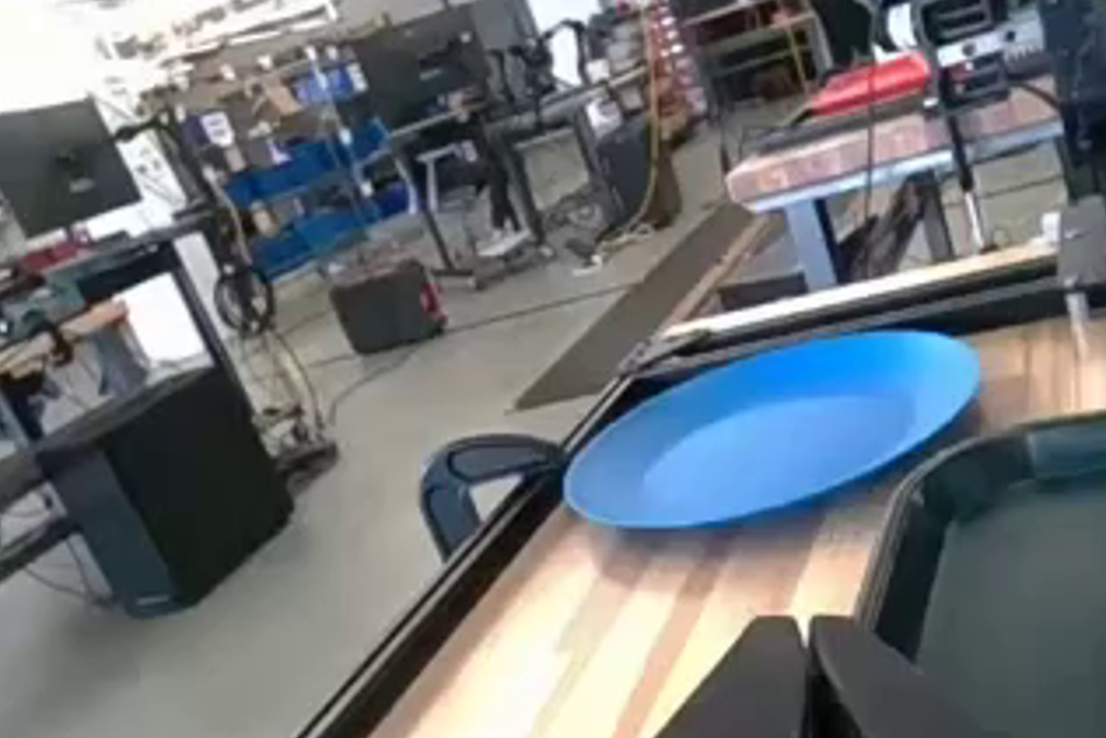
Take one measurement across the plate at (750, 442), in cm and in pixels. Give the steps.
Real span: about 24.1 cm
Opposite edges: (567, 500), (975, 364)
Span in pixels = sqrt((975 - 567)^2 + (500 - 364)^2) = 430 px
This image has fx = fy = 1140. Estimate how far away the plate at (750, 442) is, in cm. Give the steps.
Distance = focal length * real span / span in pixels = 1140 * 24.1 / 430 = 63.9 cm
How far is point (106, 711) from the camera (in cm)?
294.1
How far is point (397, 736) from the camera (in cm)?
50.4
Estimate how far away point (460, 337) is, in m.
5.360
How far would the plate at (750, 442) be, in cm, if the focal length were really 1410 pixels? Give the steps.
Distance = focal length * real span / span in pixels = 1410 * 24.1 / 430 = 79.0 cm
